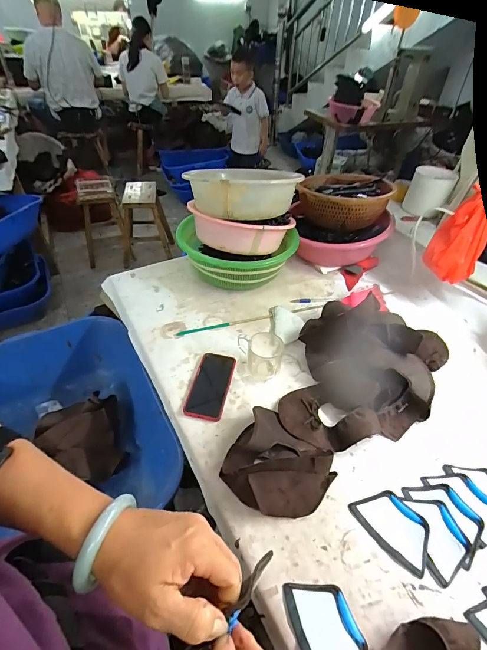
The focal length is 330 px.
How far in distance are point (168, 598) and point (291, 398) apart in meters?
0.48

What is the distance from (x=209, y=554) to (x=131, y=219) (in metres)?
2.10

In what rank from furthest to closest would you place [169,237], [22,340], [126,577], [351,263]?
[169,237]
[351,263]
[22,340]
[126,577]

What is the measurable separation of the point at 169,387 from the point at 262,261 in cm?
38.5

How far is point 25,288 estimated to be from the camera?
165.6cm

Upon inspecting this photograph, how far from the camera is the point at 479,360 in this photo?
779 millimetres

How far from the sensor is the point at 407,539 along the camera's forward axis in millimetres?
509

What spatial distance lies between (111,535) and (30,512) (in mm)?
64

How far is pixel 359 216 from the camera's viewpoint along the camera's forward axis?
91.5 cm

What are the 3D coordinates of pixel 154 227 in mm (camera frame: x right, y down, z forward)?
(-639, -698, 2388)

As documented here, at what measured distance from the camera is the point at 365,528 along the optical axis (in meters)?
0.53

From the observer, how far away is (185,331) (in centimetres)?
82.1

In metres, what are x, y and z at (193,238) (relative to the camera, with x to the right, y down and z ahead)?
(-0.153, -0.262, 1.012)

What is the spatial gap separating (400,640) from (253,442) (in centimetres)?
30.2

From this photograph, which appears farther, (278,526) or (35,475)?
(278,526)

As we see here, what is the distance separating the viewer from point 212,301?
0.90 metres

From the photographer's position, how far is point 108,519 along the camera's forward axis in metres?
0.26

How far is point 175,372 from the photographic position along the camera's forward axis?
2.377 ft

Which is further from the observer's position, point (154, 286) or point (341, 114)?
point (341, 114)

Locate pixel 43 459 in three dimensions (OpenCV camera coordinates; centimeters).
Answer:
(-17.0, 11.5, 28.4)

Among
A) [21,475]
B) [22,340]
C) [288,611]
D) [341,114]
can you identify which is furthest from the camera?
[341,114]

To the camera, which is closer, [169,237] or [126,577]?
[126,577]

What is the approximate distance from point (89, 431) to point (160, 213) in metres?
2.01
